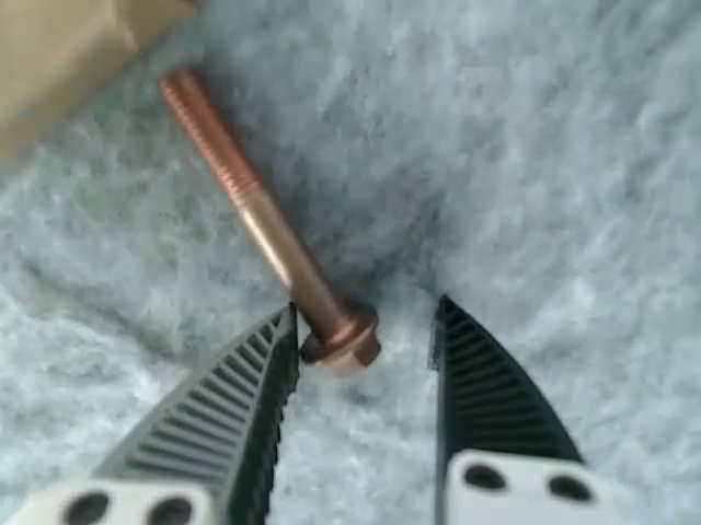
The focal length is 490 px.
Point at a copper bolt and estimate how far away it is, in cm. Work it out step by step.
Pixel: (264, 224)
Opposite edges: (222, 117), (357, 368)
Span in pixels = √((357 - 222)² + (368 - 117)²) = 285 px
Physical span ≈ 6.3 cm
Depth = focal length × physical span / span in pixels = 490 × 6.3 / 285 = 10.8 cm
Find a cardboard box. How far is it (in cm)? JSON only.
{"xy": [55, 45], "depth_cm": 9.1}
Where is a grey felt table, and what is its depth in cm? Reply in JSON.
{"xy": [548, 164], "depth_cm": 10.8}
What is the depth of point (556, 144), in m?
0.106
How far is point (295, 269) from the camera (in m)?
0.112
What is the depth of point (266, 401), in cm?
9.9
